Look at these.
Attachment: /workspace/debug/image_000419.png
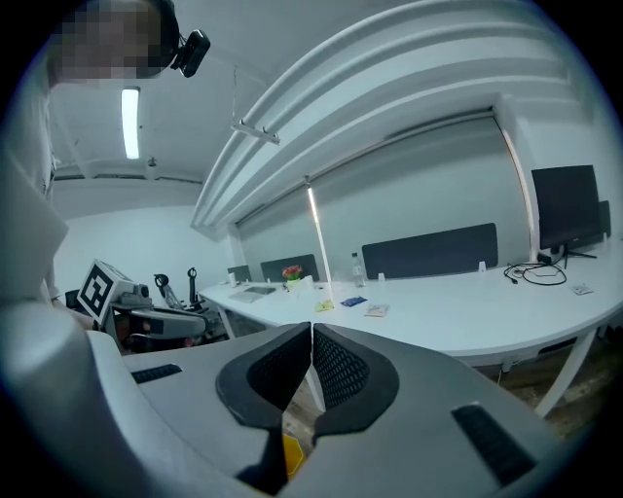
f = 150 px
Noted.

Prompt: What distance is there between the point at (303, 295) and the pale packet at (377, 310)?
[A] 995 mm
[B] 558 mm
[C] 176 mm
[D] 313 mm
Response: [B] 558 mm

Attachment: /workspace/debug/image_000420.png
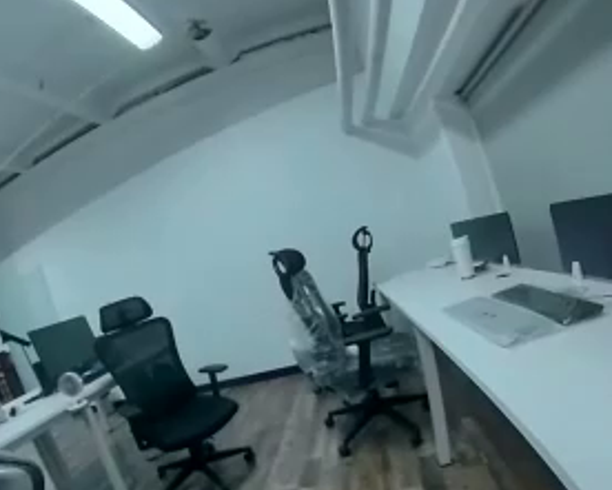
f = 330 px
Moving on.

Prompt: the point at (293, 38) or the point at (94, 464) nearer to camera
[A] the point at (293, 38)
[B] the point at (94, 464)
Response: [B] the point at (94, 464)

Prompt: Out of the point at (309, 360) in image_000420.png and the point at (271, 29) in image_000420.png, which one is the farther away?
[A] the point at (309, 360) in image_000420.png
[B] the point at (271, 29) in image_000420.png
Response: [B] the point at (271, 29) in image_000420.png

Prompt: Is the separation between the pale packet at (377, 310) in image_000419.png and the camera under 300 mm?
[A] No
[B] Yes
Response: [A] No

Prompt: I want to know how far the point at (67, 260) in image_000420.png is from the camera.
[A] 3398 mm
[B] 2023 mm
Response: [A] 3398 mm

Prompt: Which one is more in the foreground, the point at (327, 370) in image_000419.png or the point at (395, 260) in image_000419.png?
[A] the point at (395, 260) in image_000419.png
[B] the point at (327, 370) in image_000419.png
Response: [B] the point at (327, 370) in image_000419.png

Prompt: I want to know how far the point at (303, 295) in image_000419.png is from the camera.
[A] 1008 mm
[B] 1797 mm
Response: [A] 1008 mm

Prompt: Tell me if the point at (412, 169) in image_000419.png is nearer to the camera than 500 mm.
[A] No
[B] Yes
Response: [A] No

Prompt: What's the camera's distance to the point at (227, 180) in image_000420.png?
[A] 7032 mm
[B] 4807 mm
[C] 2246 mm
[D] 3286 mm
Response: [D] 3286 mm

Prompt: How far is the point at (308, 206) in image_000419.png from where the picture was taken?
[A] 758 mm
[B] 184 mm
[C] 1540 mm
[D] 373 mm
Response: [C] 1540 mm

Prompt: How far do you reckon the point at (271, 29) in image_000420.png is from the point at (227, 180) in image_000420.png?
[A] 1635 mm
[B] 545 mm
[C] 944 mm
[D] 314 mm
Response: [A] 1635 mm

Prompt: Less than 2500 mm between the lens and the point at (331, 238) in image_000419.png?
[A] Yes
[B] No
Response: [A] Yes

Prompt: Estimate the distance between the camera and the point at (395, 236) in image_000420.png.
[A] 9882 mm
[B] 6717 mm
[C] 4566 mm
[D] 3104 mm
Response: [D] 3104 mm

